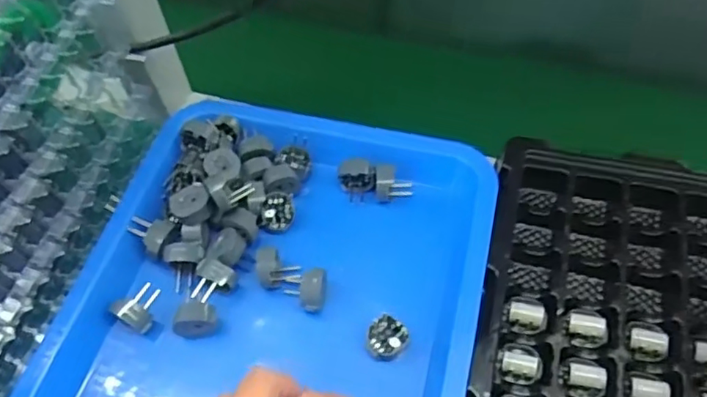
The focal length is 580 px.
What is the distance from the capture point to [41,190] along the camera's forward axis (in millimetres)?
355

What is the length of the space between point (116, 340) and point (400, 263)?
0.757 ft

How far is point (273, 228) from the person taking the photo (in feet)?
1.419

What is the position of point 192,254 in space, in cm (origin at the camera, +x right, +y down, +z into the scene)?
(-11.3, 3.9, 40.8)

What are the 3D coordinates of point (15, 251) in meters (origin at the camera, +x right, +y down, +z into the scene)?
(-0.205, 0.032, 0.352)

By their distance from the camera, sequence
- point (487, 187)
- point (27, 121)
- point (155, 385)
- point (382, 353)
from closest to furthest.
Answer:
point (27, 121)
point (382, 353)
point (487, 187)
point (155, 385)

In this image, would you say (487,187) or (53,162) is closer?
(53,162)

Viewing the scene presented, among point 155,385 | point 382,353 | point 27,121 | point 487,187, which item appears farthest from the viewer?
point 155,385

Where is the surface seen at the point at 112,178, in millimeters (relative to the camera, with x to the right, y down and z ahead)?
(-179, -15, 432)

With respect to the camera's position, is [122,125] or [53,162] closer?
[53,162]

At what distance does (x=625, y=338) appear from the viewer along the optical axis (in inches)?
14.35

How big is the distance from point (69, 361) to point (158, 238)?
0.317 feet

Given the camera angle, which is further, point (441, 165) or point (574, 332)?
point (441, 165)

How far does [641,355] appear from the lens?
0.361 m

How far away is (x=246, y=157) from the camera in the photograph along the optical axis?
446mm

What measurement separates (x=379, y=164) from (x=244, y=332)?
0.158 meters

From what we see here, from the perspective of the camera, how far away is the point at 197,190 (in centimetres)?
41.6

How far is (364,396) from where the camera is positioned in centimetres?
43.5

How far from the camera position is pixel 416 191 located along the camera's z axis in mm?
449

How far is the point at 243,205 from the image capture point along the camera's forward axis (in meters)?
0.425

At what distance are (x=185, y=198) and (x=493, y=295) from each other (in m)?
0.222

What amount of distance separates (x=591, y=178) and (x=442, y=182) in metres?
0.107

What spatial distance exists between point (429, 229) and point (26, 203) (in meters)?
0.272
